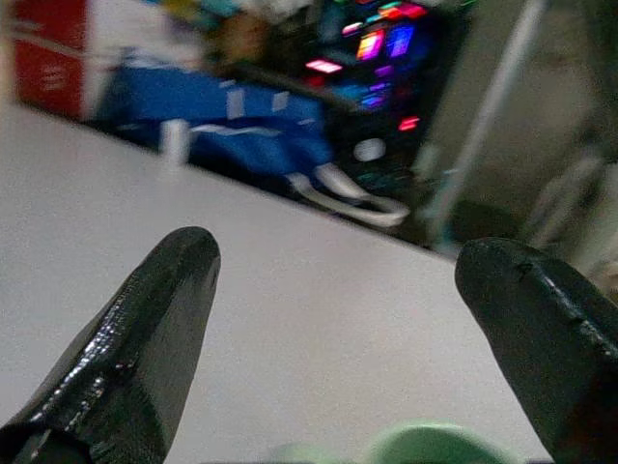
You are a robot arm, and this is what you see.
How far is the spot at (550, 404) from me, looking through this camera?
It's about 7.1 cm away.

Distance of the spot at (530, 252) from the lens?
Roughly 8.0 cm.

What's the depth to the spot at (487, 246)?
Looks like 9.0 cm.

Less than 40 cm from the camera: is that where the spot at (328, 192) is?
No.

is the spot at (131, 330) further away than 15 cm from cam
No.

